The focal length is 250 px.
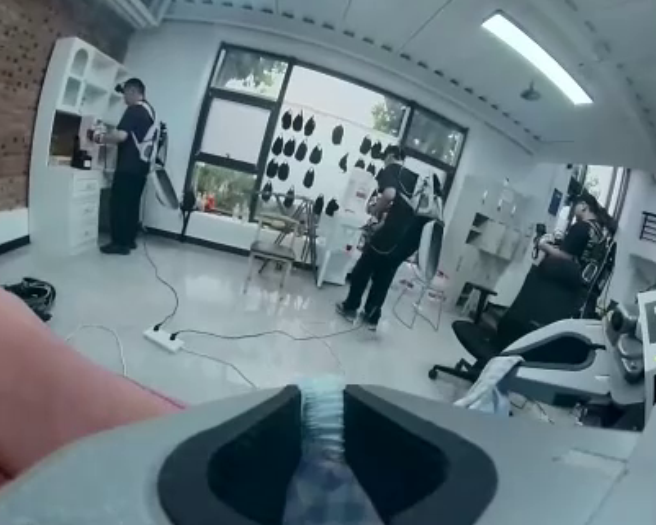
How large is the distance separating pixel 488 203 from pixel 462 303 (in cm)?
142.5

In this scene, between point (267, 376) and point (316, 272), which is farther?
point (316, 272)

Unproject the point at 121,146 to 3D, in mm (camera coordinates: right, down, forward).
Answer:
(-1874, -1072, 1736)

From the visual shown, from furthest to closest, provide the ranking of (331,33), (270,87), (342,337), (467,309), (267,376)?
(467,309) > (270,87) > (331,33) > (342,337) > (267,376)

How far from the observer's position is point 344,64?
2677 mm

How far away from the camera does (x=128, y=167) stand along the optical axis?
5.969 feet

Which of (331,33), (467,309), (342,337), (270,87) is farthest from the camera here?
(467,309)

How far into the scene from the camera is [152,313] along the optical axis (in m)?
1.447

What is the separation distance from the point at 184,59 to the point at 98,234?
234.1cm

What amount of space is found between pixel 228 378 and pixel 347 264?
2013 mm

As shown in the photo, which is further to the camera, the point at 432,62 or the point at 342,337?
the point at 432,62

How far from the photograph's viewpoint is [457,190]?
3.381 metres

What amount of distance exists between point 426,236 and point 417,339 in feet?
3.500

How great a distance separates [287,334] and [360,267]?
84.2 centimetres

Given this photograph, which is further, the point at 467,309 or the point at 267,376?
the point at 467,309

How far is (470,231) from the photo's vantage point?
9.987 feet

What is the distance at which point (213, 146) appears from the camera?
2.903 metres

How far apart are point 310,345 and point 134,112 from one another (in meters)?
2.526

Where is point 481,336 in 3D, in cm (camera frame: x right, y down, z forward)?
(107.5, 51.2, 154.5)

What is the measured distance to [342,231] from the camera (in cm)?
283.9

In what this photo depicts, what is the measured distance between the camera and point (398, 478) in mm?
63

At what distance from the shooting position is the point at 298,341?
1719 millimetres

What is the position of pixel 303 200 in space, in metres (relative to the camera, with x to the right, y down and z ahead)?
(-0.314, -0.808, 3.139)
